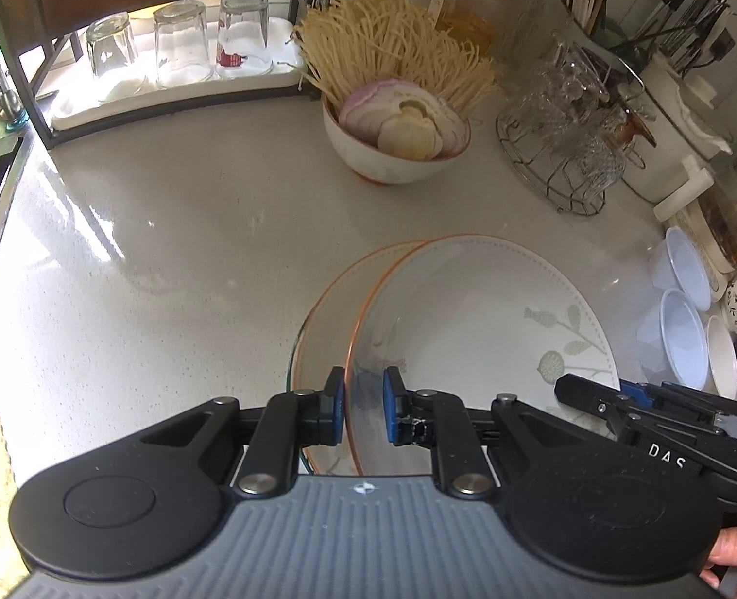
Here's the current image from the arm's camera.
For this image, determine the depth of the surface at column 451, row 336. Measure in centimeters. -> 19.8 cm
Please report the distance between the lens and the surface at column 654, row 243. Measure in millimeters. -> 397 mm
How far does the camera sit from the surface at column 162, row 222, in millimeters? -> 237 mm
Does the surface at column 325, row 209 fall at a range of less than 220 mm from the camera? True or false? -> False
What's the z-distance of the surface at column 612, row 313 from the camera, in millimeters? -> 318 mm
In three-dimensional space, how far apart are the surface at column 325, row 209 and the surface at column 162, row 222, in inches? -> 5.0 in
